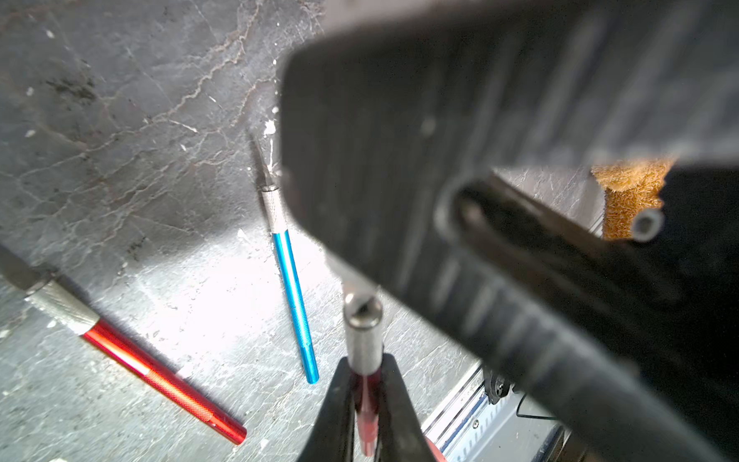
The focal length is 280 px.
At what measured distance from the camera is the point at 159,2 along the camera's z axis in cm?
9.1

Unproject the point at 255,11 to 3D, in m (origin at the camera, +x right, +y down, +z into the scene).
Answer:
(-0.046, -0.082, 0.108)

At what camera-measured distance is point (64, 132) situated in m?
0.087

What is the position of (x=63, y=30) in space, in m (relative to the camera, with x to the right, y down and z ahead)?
(-0.093, -0.057, 0.081)

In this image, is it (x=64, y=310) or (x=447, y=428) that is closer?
(x=64, y=310)

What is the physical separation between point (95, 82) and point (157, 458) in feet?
0.497

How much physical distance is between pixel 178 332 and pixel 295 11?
0.460 feet

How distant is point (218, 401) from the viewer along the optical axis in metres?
0.144

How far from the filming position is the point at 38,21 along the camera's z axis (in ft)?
0.256

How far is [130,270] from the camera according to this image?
0.108 metres

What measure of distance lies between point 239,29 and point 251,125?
3.4cm

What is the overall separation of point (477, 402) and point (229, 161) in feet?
1.169

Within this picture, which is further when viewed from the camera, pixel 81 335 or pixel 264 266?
pixel 264 266

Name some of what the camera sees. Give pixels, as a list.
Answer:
- red carving knife (363, 336)

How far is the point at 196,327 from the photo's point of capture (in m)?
0.128

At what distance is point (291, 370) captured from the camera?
166 mm

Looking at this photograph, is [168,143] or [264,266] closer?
[168,143]

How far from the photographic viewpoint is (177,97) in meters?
0.101
